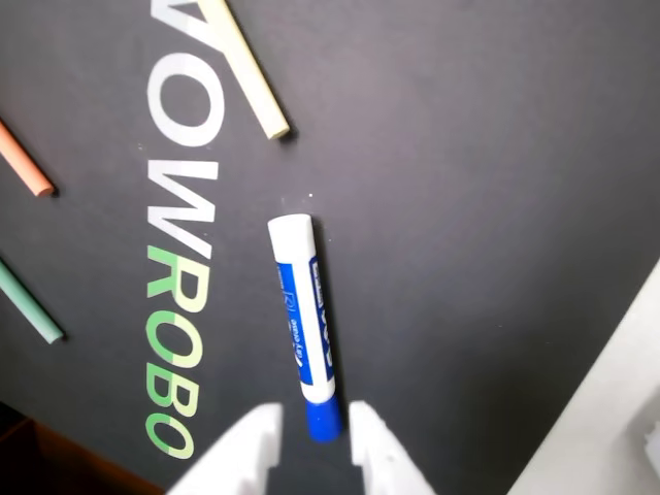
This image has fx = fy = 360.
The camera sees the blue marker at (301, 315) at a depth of 15.7 centimeters.
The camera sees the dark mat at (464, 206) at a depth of 13.9 centimeters.
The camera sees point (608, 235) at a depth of 12.9 centimeters.
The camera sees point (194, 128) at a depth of 16.0 centimeters.
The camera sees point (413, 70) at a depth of 12.9 centimeters.
